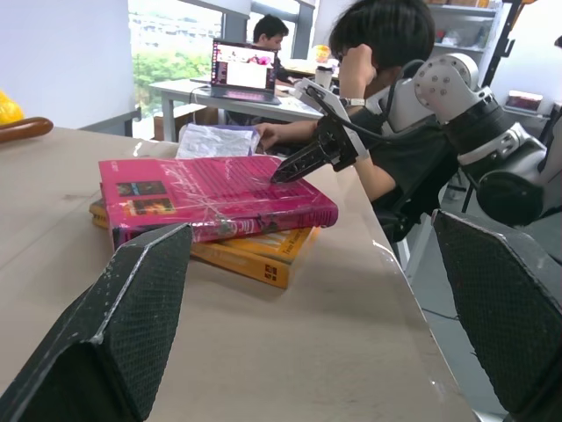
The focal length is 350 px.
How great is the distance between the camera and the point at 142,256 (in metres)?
0.07

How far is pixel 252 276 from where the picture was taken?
33.9 cm

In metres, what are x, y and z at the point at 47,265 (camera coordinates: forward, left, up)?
(0.318, 0.215, -0.050)

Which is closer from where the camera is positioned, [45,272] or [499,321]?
[499,321]

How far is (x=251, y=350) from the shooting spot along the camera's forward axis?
0.26 meters

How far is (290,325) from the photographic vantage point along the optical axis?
28.7 centimetres

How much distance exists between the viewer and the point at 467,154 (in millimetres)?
368

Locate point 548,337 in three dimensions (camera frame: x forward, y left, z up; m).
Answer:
(0.060, -0.047, -0.022)

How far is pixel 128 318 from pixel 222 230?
0.28 metres

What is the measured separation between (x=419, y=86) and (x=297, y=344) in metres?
0.29

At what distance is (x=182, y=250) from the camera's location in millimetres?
93

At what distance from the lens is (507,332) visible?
69mm

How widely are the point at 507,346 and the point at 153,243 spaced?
76 millimetres

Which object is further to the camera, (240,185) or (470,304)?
(240,185)

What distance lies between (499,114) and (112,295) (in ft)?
1.29

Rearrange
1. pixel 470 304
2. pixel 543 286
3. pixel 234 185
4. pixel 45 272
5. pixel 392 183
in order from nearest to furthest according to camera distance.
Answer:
1. pixel 543 286
2. pixel 470 304
3. pixel 45 272
4. pixel 234 185
5. pixel 392 183

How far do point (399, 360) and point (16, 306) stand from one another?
0.986 ft

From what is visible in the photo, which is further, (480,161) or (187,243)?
(480,161)

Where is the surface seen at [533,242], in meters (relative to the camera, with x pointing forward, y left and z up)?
(0.072, -0.052, -0.006)

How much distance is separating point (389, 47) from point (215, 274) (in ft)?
2.36

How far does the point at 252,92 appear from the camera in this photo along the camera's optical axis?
1.44 m

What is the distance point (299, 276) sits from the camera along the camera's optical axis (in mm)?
352

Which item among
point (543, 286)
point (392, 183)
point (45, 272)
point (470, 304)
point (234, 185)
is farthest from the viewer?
point (392, 183)
